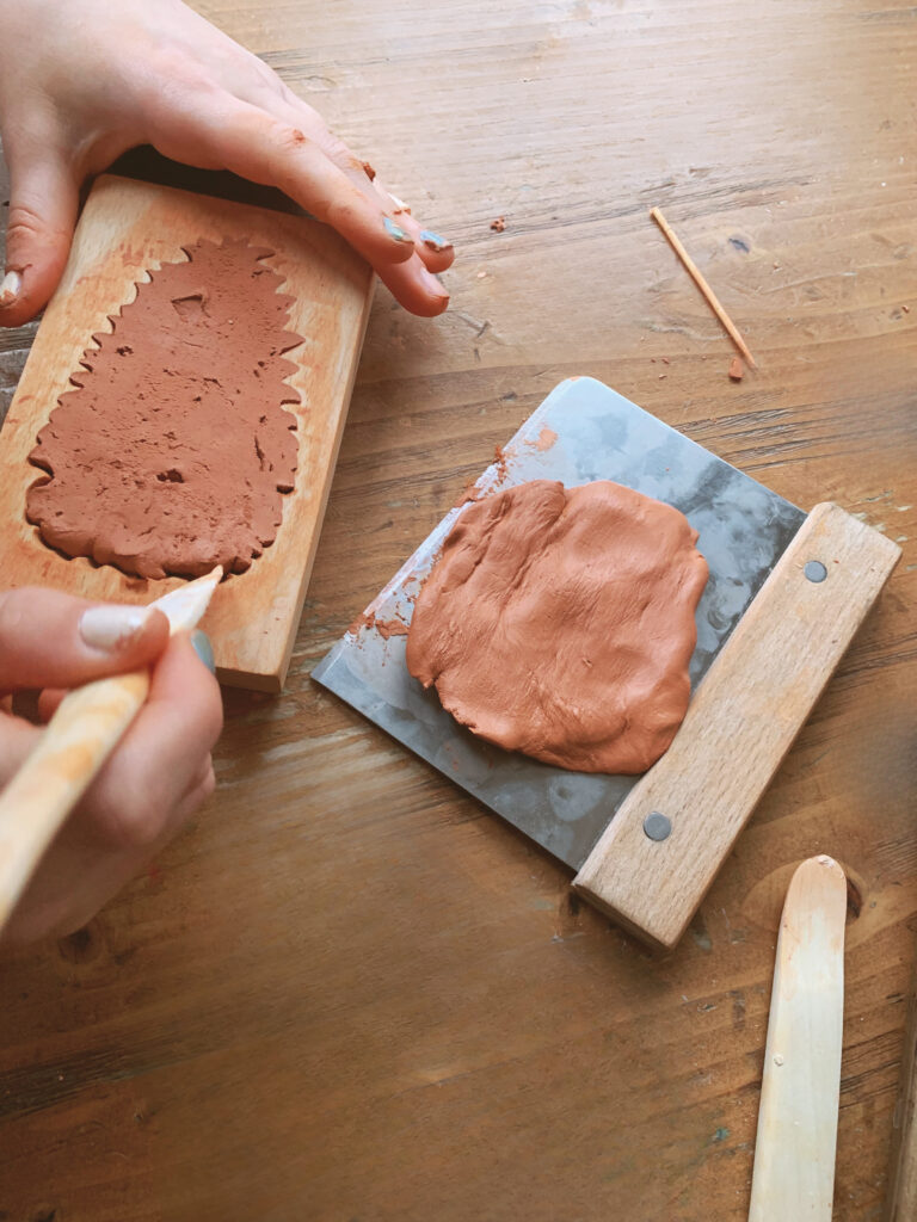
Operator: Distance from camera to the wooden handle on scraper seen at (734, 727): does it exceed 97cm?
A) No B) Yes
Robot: A
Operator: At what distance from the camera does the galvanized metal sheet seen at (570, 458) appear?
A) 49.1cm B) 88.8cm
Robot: A
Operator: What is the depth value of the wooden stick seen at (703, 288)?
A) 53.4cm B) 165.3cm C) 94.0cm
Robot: A
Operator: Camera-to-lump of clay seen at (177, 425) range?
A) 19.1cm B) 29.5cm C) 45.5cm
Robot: C
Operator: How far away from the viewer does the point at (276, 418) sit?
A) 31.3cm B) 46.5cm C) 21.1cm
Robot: B
